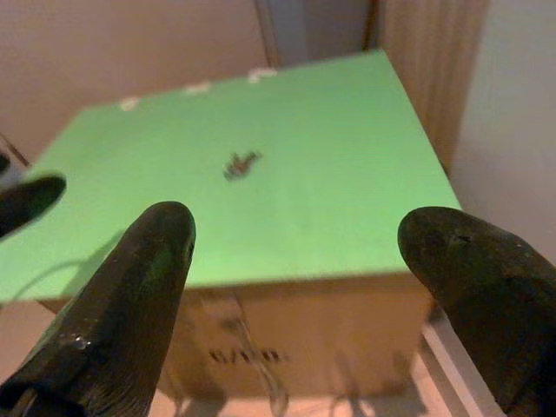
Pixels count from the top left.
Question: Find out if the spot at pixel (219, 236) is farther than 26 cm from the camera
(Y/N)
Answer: Y

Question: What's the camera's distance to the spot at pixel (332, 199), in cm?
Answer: 36.7

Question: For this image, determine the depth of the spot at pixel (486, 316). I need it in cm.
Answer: 7.1

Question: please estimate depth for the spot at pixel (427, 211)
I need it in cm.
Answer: 9.2

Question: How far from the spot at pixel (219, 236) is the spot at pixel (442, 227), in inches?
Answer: 11.8

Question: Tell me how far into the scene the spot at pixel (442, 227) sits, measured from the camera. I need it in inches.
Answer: 3.3

